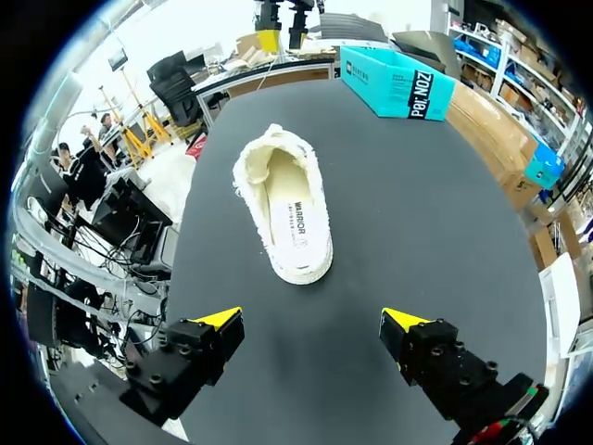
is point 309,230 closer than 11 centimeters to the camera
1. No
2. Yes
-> 1.
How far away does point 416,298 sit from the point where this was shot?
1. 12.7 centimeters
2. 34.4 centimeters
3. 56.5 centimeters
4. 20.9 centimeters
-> 4.
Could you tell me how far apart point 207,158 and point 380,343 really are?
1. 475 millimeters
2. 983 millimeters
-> 1.
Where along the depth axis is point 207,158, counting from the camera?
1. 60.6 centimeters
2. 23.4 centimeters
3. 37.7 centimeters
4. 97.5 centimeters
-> 3.
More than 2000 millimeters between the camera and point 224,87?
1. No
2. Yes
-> 1.
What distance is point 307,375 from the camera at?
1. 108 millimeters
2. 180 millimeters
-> 2.
